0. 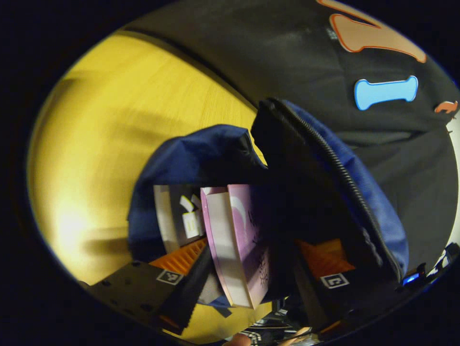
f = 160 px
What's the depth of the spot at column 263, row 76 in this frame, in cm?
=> That's 22.5 centimeters.
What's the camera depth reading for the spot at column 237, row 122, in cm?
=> About 25.0 centimeters.
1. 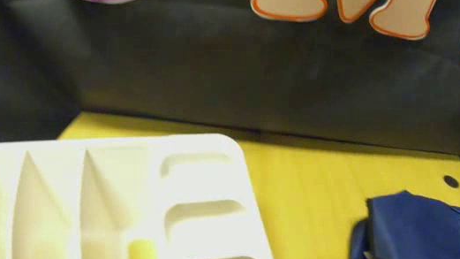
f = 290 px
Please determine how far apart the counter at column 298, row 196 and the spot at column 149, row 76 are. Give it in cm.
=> Roughly 38.7 centimeters.
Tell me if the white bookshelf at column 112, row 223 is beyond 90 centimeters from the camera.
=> No
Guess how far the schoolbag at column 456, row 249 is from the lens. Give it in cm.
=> I'd say 30.2 centimeters.
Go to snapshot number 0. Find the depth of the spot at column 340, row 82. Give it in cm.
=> About 24.5 centimeters.
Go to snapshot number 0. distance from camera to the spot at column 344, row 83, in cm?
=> It's roughly 24.5 centimeters from the lens.
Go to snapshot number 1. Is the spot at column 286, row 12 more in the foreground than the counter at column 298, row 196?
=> Yes
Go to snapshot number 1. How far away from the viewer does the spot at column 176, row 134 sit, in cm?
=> Roughly 64.8 centimeters from the viewpoint.
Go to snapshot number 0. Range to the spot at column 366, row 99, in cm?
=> Depth: 26.0 centimeters.
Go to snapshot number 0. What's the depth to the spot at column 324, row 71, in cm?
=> Looks like 22.8 centimeters.
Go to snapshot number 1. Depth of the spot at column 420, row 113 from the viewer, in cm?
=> Around 53.5 centimeters.
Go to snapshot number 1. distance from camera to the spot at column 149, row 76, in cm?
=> 51.3 centimeters or so.
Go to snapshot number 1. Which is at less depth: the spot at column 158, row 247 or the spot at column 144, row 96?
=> The spot at column 158, row 247, it seems.
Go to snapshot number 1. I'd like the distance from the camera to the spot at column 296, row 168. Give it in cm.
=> Roughly 59.3 centimeters from the viewpoint.
